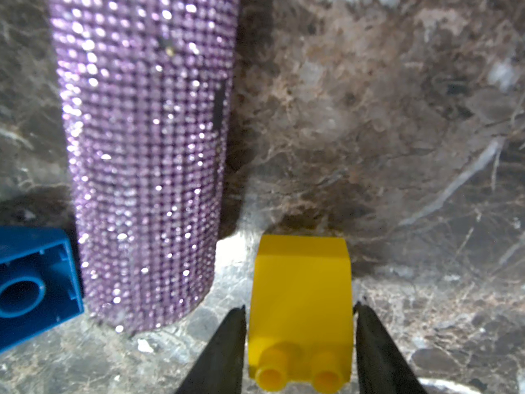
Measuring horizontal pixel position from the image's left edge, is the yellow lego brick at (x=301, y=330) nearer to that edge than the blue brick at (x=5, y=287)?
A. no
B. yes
A
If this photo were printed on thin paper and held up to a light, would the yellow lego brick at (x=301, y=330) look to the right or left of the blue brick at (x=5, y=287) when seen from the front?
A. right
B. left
A
